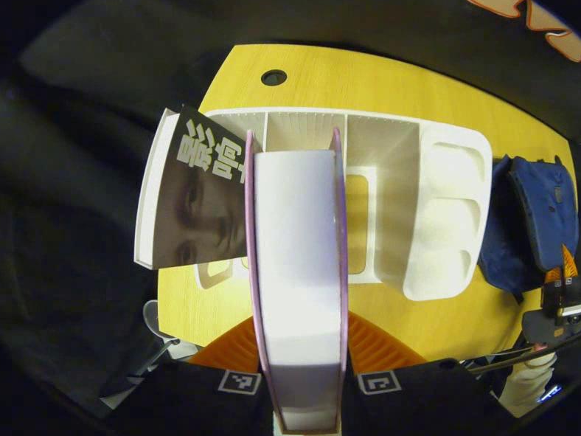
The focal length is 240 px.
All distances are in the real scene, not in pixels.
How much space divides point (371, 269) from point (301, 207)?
34.8 cm

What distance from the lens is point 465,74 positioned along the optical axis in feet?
1.151

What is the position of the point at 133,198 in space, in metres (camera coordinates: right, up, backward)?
(-0.494, 0.066, -0.618)

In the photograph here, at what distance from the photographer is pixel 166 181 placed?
0.175m

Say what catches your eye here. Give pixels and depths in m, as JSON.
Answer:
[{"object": "pink-covered book", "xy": [298, 271], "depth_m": 0.098}, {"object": "magazine", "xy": [200, 197], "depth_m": 0.218}]

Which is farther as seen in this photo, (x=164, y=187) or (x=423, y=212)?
(x=423, y=212)

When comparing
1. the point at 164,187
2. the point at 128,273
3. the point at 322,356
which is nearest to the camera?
the point at 322,356

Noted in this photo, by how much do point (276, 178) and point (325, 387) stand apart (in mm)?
120

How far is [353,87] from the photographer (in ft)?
1.381

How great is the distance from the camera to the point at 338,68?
427 millimetres

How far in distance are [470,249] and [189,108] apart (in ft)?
1.165

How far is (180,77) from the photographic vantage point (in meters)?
0.461

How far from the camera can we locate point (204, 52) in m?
0.419

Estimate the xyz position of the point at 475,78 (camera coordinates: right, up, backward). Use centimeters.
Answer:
(44.8, 39.6, -34.4)

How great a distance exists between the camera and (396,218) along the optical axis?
31.0 cm

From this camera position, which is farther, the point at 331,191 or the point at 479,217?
the point at 479,217

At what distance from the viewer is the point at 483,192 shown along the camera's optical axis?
0.215m

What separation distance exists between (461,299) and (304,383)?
46.6cm
